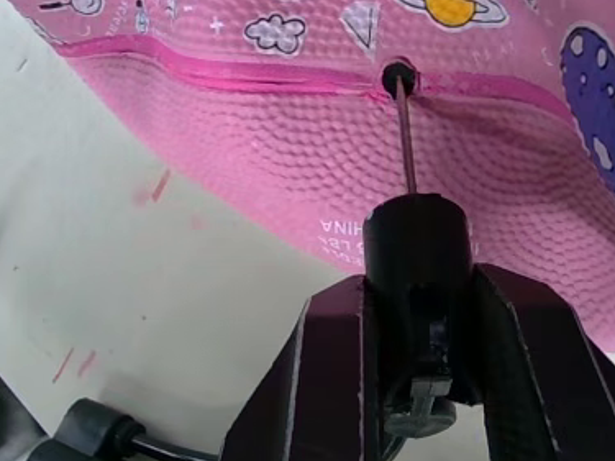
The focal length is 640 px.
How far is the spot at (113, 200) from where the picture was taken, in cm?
It's roughly 28.1 centimetres from the lens.
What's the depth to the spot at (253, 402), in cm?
Looks like 7.0 centimetres.
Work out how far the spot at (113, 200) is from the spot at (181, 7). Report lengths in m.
~0.165 metres
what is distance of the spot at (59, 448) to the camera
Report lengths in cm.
About 26.7 centimetres.
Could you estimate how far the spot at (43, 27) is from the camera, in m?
0.148 metres or so.
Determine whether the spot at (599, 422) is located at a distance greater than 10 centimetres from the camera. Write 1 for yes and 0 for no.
0
